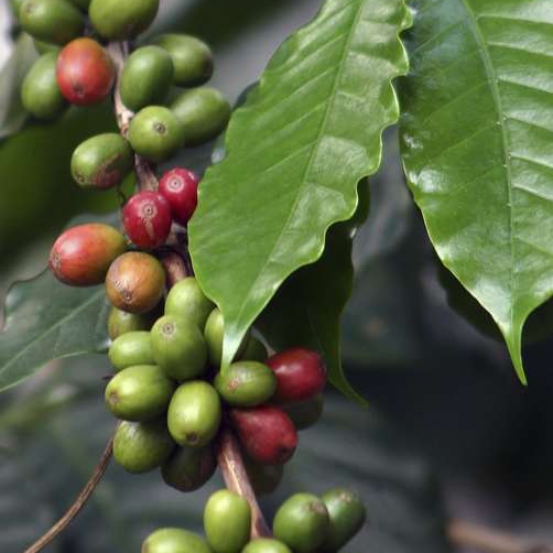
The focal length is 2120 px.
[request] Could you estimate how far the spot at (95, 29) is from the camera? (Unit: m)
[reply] 0.448
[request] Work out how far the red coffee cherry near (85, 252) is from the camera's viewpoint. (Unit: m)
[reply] 0.415
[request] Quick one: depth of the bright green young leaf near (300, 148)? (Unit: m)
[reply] 0.404
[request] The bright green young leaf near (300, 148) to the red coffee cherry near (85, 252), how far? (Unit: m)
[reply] 0.047
